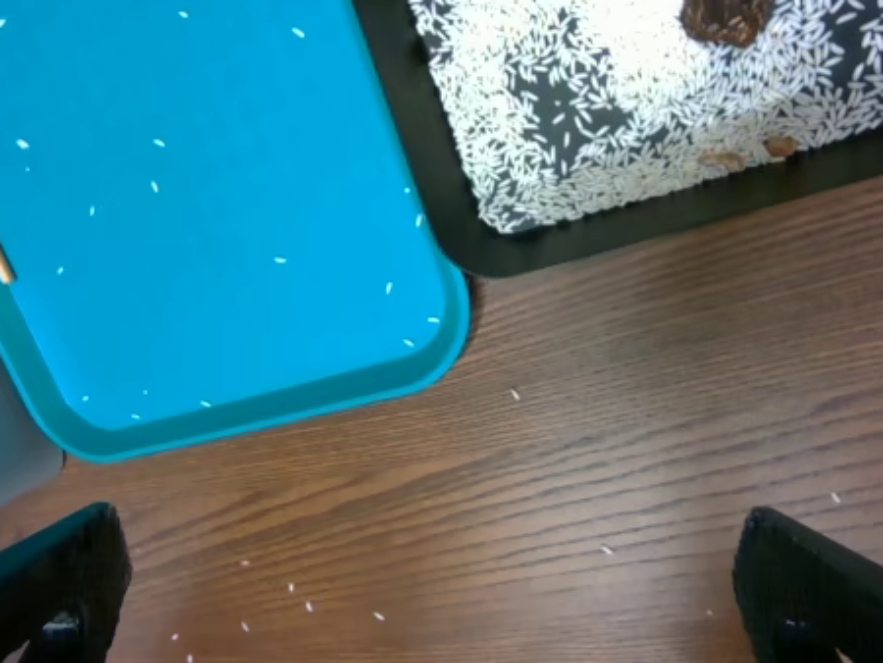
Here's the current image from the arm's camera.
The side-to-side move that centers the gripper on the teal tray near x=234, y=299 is 0.105 meters left.
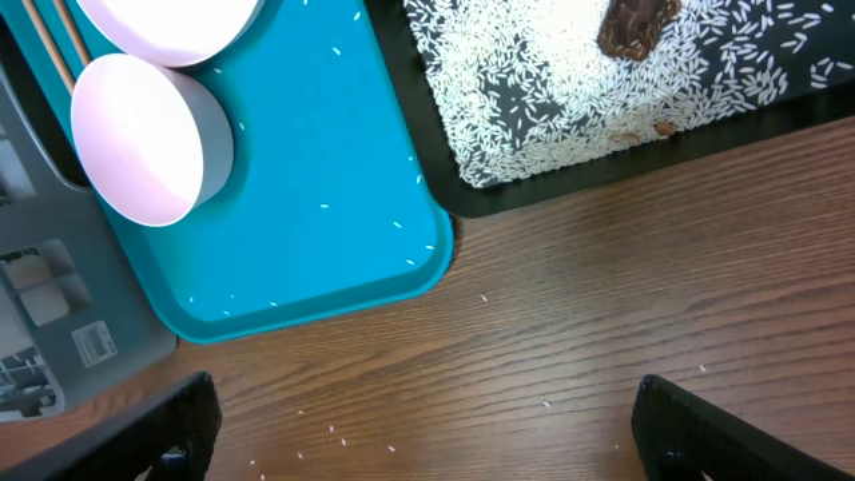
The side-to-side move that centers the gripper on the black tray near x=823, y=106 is 0.195 meters right.
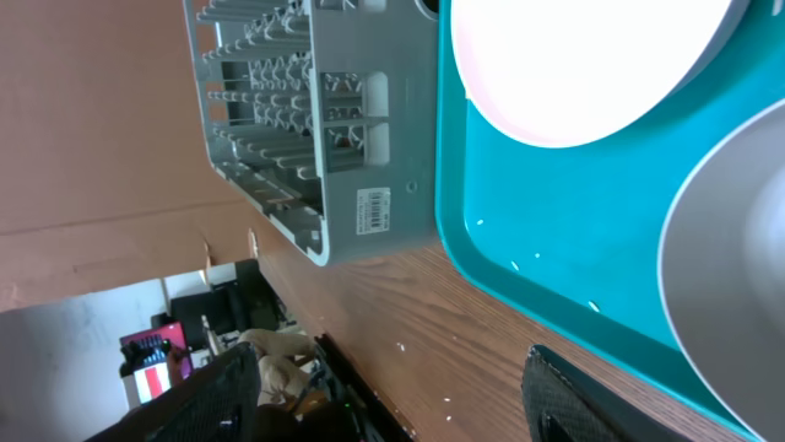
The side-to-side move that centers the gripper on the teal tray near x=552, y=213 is 0.094 meters right.
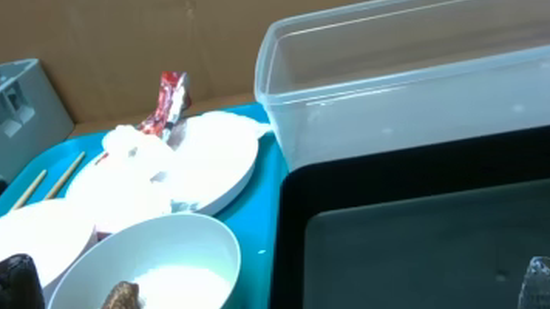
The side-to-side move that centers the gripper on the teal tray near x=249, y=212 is 0.026 meters left.
